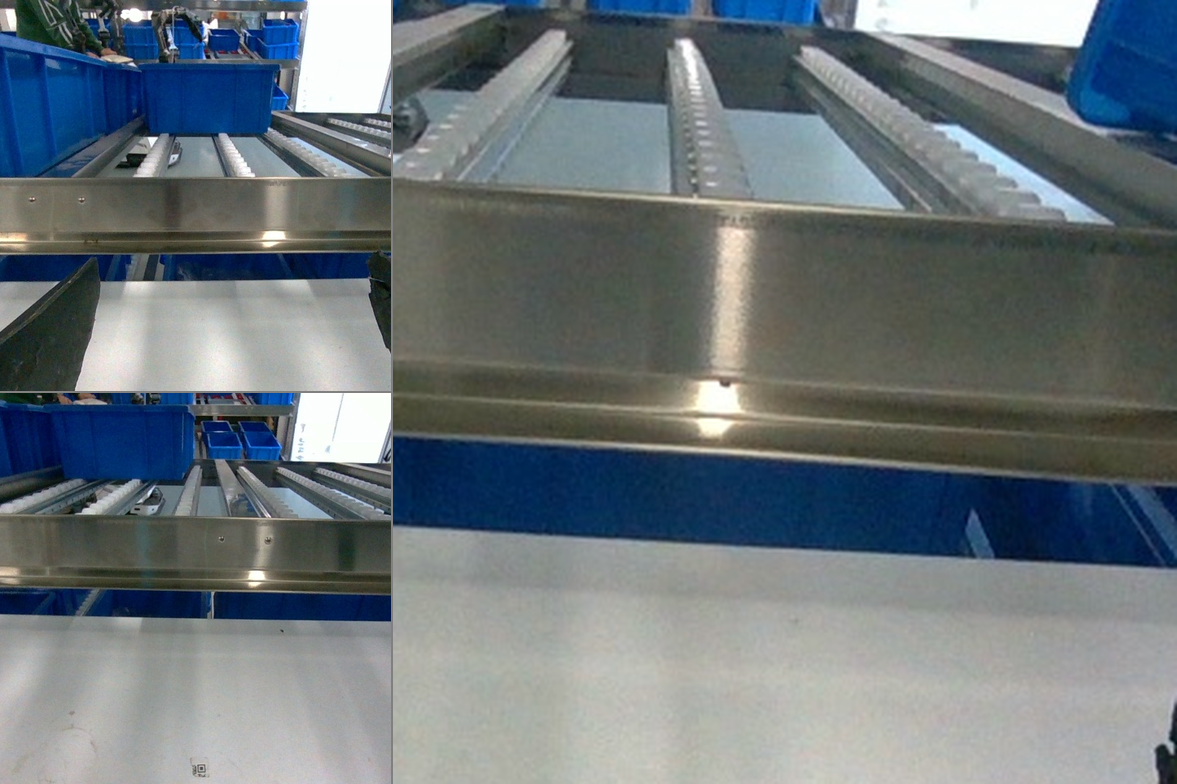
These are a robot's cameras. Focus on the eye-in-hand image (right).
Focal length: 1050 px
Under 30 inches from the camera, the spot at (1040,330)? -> Yes.
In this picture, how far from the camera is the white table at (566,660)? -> 16.0 inches.
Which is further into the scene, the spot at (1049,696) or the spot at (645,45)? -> The spot at (645,45).
